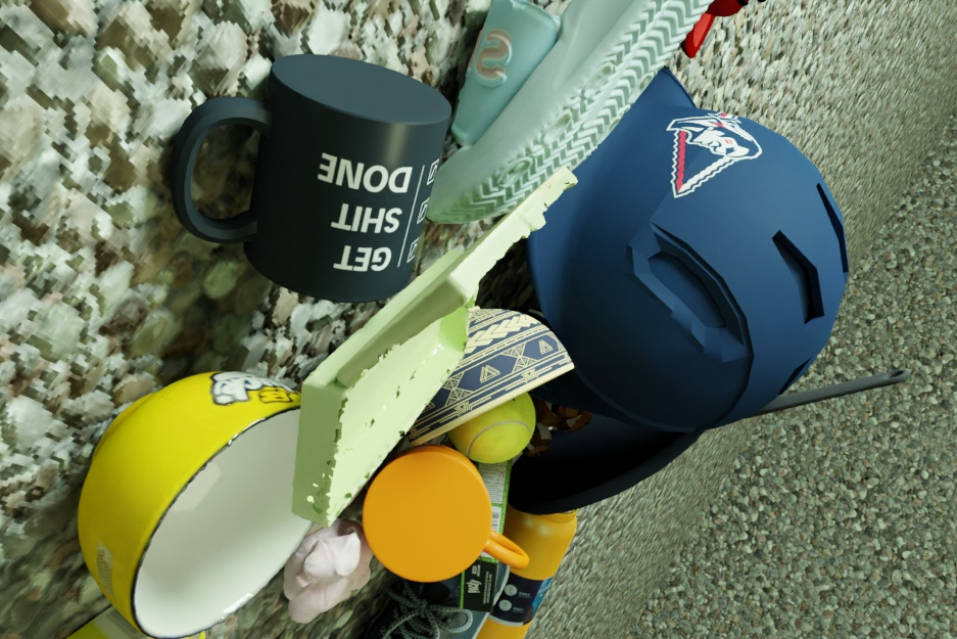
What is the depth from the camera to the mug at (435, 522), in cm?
60.4
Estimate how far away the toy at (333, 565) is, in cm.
60.0
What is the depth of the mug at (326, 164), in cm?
37.3
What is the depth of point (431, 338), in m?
0.40
